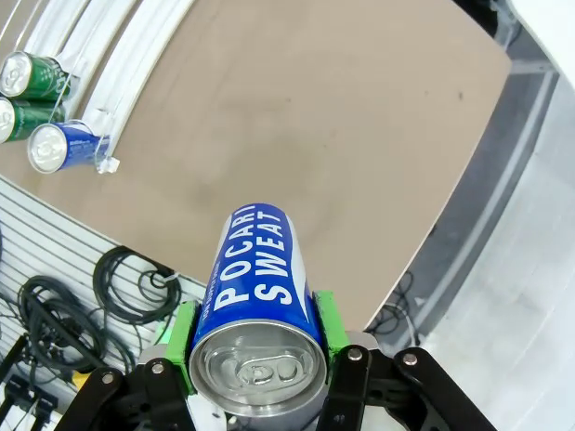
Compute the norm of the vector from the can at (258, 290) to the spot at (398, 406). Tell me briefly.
About 6.2 centimetres apart.
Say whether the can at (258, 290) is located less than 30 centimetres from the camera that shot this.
yes
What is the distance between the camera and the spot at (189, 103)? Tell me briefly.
42.2 centimetres from the camera.
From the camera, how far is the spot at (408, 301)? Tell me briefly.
Maybe 167.0 centimetres.
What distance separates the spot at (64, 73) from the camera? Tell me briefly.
33.1 centimetres.
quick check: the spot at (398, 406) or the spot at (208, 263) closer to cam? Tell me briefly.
The spot at (398, 406) is closer to the camera.
